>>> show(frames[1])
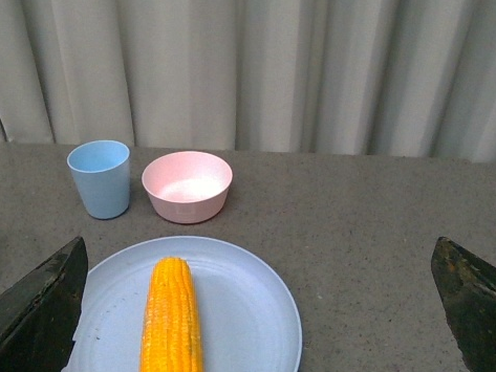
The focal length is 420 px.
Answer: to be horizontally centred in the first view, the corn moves right.
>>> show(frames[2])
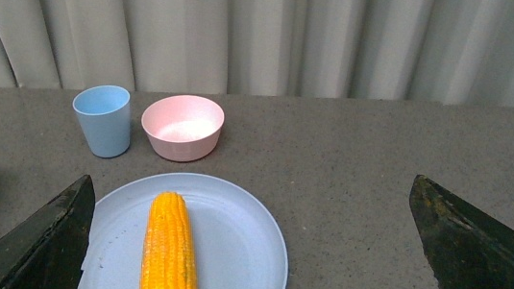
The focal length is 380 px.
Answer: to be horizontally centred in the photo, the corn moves right.
